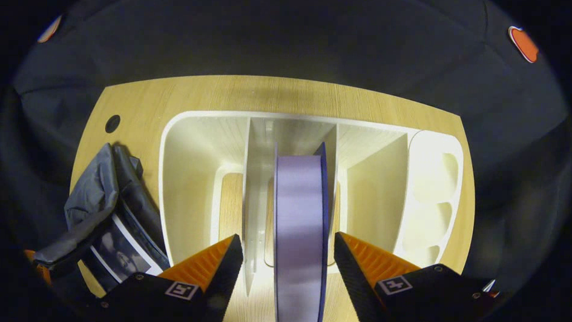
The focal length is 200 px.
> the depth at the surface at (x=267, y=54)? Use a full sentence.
The estimated depth of the surface at (x=267, y=54) from the camera is 30.4 centimeters.
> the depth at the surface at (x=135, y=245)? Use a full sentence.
The estimated depth of the surface at (x=135, y=245) from the camera is 23.8 centimeters.
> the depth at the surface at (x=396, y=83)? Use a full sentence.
The estimated depth of the surface at (x=396, y=83) from the camera is 34.0 centimeters.
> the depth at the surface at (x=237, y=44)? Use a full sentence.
The estimated depth of the surface at (x=237, y=44) from the camera is 26.8 centimeters.
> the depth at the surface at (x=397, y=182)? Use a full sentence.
The estimated depth of the surface at (x=397, y=182) from the camera is 19.1 centimeters.
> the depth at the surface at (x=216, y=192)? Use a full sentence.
The estimated depth of the surface at (x=216, y=192) from the camera is 32.4 centimeters.
